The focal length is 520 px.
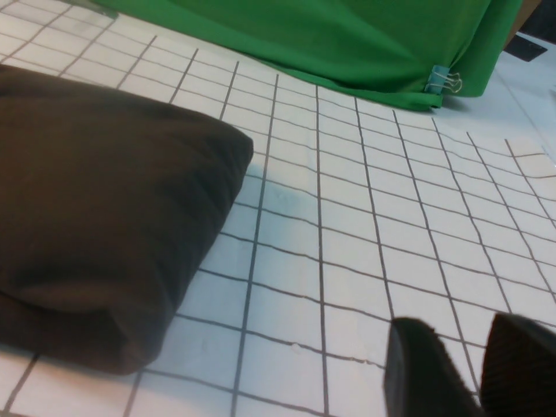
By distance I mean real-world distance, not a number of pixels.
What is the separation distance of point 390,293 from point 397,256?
0.146ft

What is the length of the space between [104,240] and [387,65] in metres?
0.473

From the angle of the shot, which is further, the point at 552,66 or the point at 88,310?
the point at 552,66

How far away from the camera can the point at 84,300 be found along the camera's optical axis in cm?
23.6

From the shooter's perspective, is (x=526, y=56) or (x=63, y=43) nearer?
(x=63, y=43)

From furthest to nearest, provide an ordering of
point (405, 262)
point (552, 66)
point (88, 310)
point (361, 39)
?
point (552, 66), point (361, 39), point (405, 262), point (88, 310)

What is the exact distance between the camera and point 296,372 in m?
0.291

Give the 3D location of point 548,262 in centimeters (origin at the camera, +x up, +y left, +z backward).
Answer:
(-4.7, -23.2, -45.8)

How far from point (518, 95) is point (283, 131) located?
49.1 centimetres

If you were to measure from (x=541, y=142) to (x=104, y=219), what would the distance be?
1.999 ft

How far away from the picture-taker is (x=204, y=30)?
62.8 cm

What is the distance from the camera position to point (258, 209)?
399 millimetres

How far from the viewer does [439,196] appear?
19.65 inches

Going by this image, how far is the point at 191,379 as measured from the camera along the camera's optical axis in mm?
269

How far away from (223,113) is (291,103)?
9.1 centimetres

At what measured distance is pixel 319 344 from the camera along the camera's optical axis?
0.312m

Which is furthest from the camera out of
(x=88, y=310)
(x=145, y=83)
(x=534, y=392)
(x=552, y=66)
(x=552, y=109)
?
(x=552, y=66)

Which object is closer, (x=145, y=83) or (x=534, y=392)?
(x=534, y=392)

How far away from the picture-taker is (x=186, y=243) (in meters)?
0.287

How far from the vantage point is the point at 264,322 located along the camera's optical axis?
0.313 m

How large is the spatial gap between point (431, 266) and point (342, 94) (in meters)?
0.289

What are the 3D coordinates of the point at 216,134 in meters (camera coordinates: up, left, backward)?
(0.051, 0.042, -0.357)

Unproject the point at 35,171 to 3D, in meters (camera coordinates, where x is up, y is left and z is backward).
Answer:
(0.020, 0.128, -0.278)
